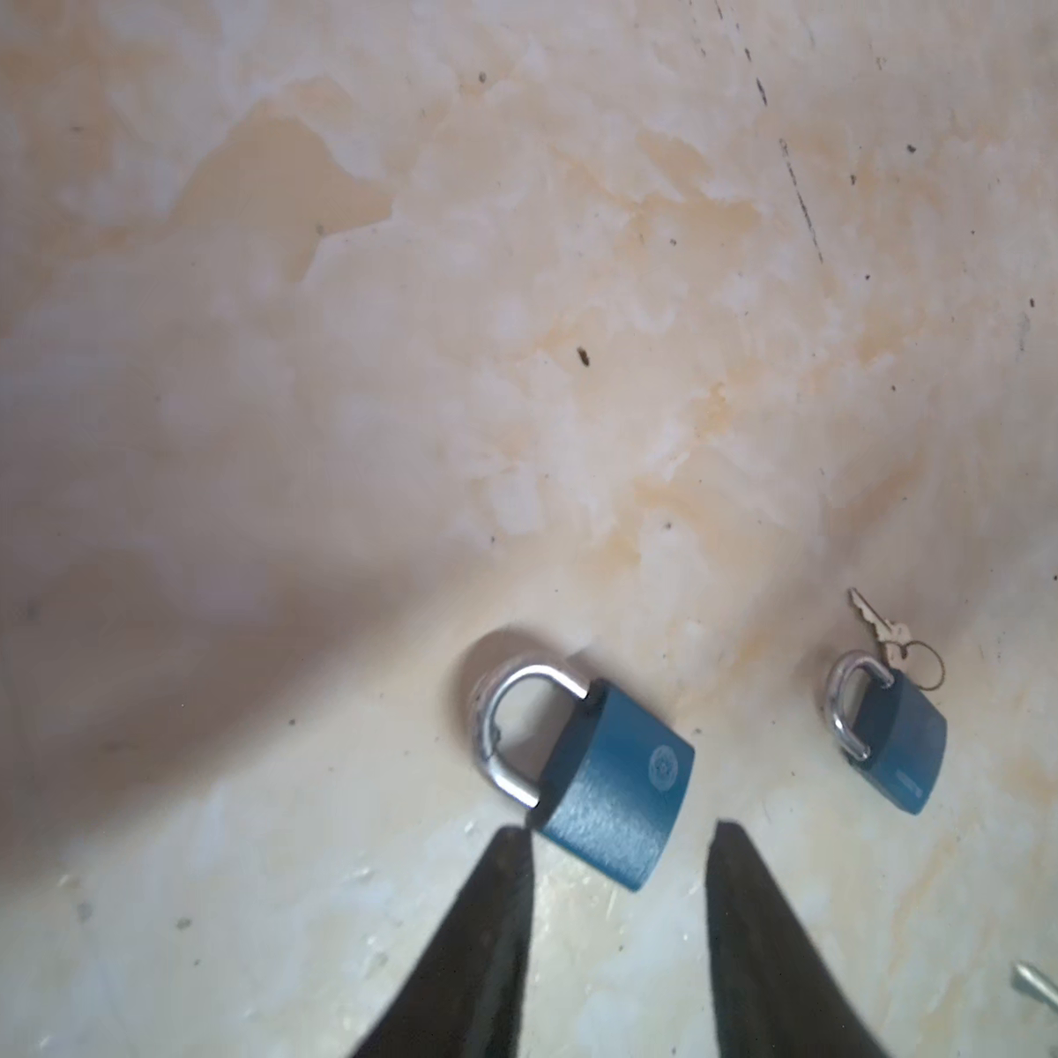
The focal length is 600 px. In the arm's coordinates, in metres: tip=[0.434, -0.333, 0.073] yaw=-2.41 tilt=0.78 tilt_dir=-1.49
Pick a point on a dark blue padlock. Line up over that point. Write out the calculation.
Dark blue padlock: pixel (897, 736)
Where the gripper would land: (492, 782)
Gap right in the image ~ 0.145 m
Gap up in the image ~ -0.004 m
Image right, in the arm's axes = (cos(yaw), sin(yaw)) = (cos(-2.41), sin(-2.41)) = (-0.744, -0.668)
Image up, in the arm's axes = (-sin(yaw), cos(yaw)) = (0.668, -0.744)
Move = gap right * image right + gap up * image up = 0.145 * (-0.744, -0.668) + (-0.004) * (0.668, -0.744) = (-0.111, -0.094) m
New position = tip + move = (0.434, -0.333) + (-0.111, -0.094) = (0.323, -0.427) m
Distance to move = sqrt((-0.111)**2 + (-0.094)**2) = 0.145 m
Lined up to begin with (within 0.02 m)? 0.145 >= 0.02, so no
